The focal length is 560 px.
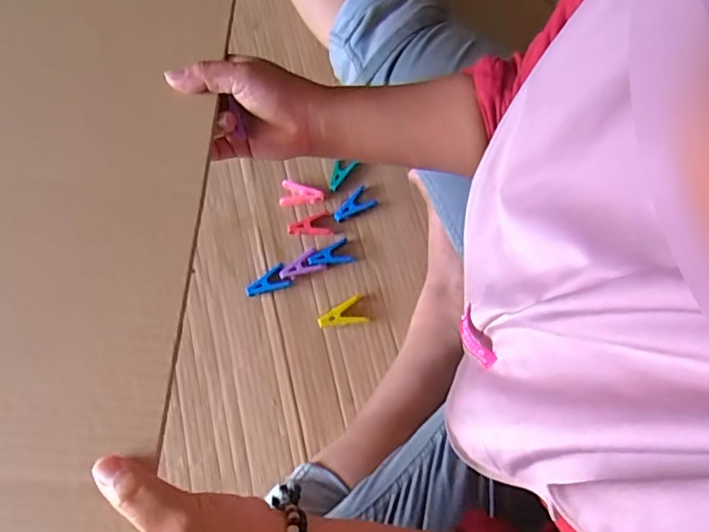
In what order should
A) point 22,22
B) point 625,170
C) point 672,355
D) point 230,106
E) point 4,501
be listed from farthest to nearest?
point 22,22 → point 230,106 → point 4,501 → point 625,170 → point 672,355

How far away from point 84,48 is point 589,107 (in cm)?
59.1

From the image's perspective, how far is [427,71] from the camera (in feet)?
1.915

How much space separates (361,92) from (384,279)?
25.6cm

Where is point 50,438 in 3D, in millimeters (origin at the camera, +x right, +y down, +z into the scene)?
(-174, 99, 318)

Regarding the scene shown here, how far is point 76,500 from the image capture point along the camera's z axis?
304 millimetres

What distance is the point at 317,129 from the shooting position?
44.0cm

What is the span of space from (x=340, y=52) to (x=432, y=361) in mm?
373

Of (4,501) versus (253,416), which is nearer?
(4,501)

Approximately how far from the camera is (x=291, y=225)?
0.658 meters

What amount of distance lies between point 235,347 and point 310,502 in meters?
0.223

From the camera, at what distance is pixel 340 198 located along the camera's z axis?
681 millimetres

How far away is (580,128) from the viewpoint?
27.2cm

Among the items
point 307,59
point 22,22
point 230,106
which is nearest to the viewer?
point 230,106

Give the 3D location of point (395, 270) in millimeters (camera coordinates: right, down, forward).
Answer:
(48, 5, 654)

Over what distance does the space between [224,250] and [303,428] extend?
22.7 cm

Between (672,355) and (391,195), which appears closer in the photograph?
(672,355)

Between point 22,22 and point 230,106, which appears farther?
point 22,22

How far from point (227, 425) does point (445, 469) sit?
0.259 m

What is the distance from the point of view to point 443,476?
0.438m

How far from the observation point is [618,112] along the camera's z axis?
250 millimetres

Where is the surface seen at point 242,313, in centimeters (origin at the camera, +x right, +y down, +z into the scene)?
(-12.9, 5.5, 63.9)

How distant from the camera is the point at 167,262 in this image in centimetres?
36.6
